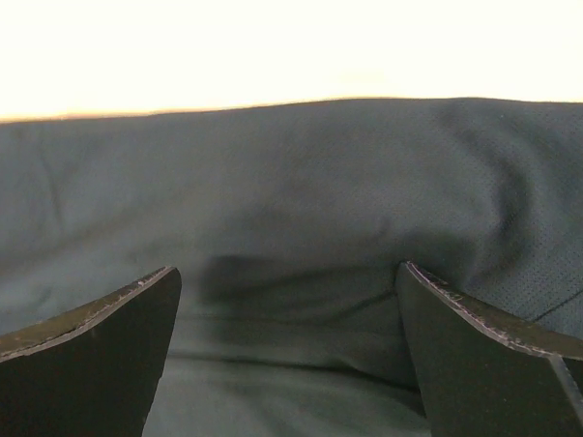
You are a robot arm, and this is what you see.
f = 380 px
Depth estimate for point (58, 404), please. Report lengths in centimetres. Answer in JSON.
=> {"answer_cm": 8}
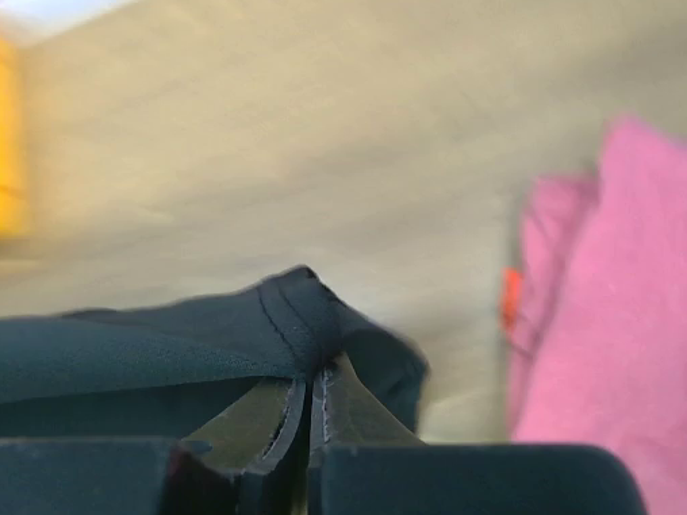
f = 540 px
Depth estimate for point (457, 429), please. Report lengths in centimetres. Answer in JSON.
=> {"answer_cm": 34}
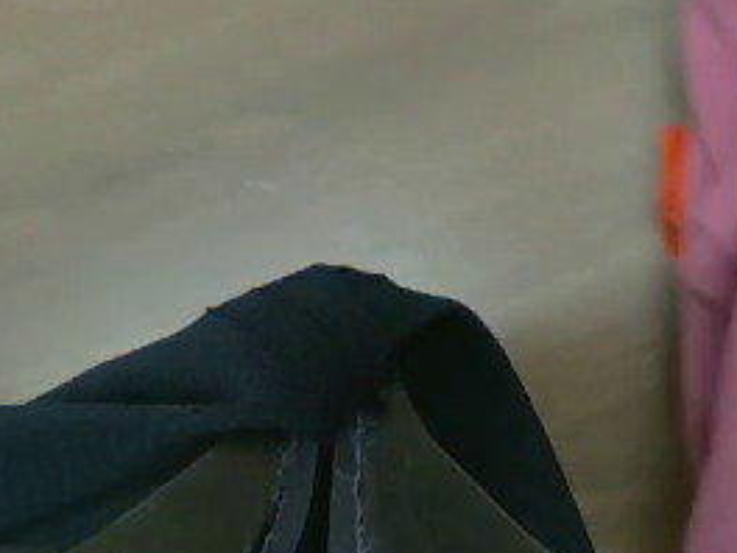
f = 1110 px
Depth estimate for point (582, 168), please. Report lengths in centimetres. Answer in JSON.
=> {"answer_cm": 38}
